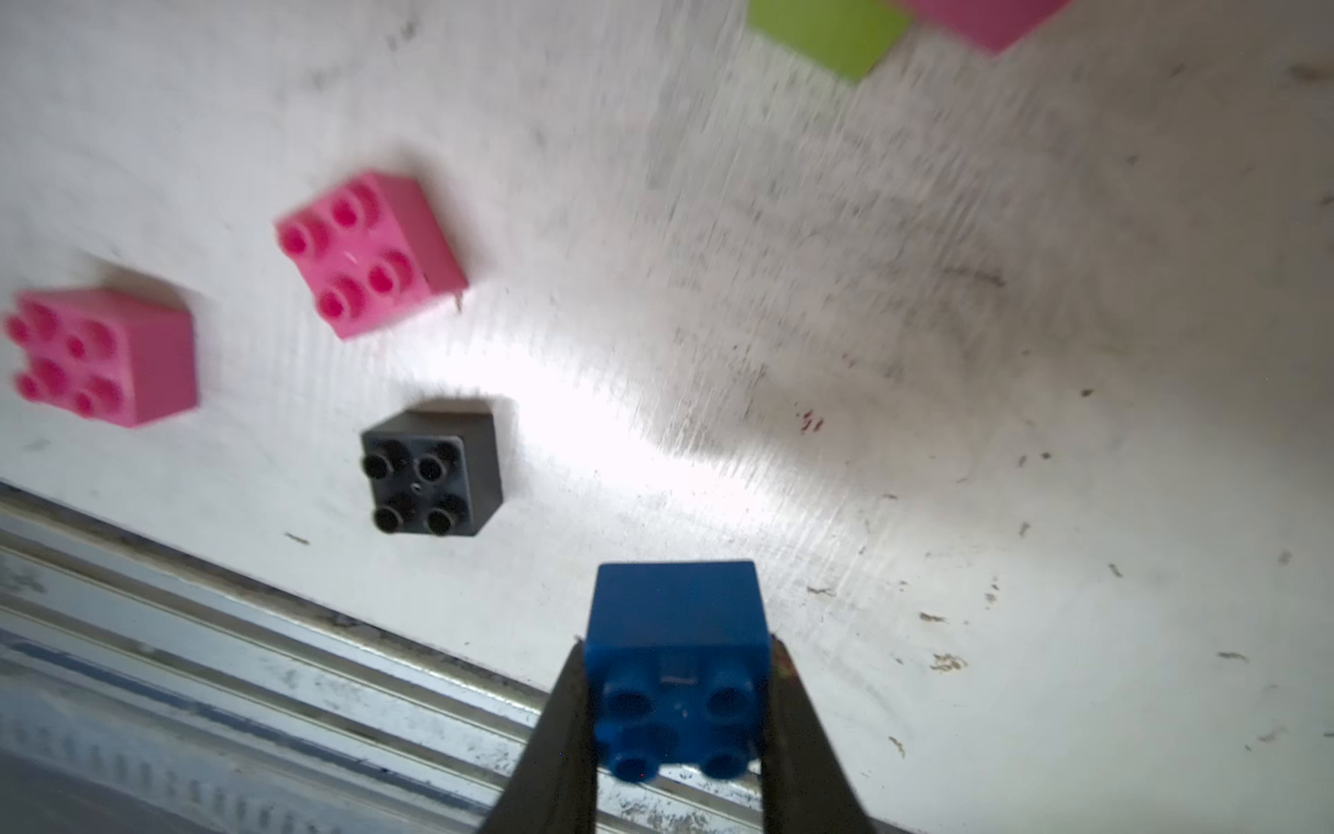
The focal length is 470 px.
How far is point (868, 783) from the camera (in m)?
0.185
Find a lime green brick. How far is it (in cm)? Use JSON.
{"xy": [841, 33], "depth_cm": 11.6}
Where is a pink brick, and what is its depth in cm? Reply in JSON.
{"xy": [363, 241], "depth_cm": 12.2}
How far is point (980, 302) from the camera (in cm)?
13.3
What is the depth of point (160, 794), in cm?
20.3
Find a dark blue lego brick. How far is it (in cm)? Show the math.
Pixel: (678, 630)
Edge pixels: (587, 673), (769, 670)
Size in the image = √((769 - 587)² + (673 - 670)²) = 182 px
True size ≈ 3.3 cm
Depth = focal length × true size / size in the image = 470 × 3.3 / 182 = 8.5 cm
